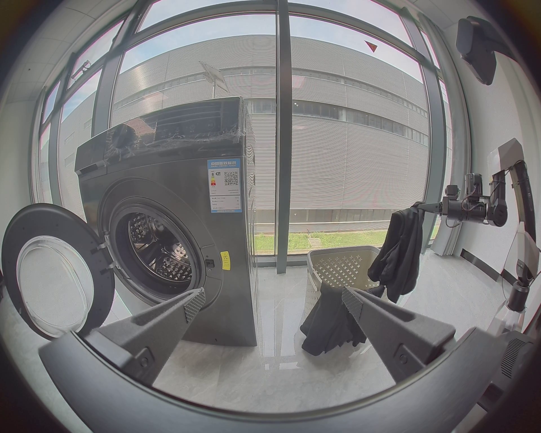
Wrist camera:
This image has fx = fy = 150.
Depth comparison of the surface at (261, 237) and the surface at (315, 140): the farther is the surface at (261, 237).
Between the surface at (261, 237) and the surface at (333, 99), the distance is 42.2 in.
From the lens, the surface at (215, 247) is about 13.1 in away.
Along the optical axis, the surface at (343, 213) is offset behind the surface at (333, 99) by 11.7 in.
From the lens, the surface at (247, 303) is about 15.6 in away.
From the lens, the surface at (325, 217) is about 41.1 in away.
